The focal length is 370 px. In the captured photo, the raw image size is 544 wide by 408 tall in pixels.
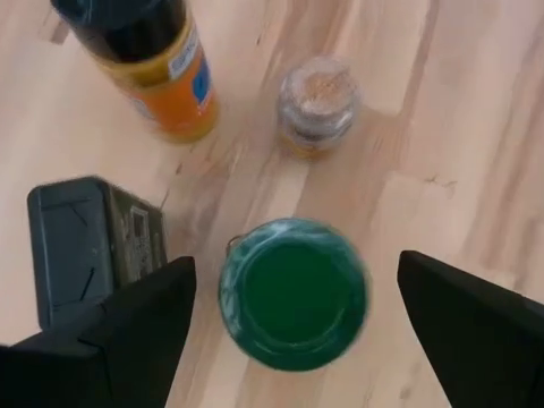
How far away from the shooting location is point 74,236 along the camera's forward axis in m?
0.14

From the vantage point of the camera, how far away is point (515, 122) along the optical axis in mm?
235

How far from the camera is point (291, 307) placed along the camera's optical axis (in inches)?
4.34

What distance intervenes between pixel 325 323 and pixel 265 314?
0.060ft

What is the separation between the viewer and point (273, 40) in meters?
0.24

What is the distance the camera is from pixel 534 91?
0.784 feet

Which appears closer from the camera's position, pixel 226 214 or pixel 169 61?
pixel 169 61

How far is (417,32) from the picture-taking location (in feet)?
0.80

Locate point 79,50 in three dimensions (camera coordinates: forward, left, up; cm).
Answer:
(23.6, 12.6, 10.1)

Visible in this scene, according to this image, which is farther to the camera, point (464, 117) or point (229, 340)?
point (464, 117)

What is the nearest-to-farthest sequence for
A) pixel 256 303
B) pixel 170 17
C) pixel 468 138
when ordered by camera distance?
pixel 256 303, pixel 170 17, pixel 468 138

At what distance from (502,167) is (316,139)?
0.13 metres

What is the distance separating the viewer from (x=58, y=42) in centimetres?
23.7

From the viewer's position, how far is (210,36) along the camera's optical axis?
24.0 centimetres

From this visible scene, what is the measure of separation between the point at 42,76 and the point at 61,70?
0.01 meters

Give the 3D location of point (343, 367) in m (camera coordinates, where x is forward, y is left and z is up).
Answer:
(0.211, -0.041, -0.094)

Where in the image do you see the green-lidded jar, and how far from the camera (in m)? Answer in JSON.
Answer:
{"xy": [292, 296], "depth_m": 0.111}

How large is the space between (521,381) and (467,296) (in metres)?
0.02
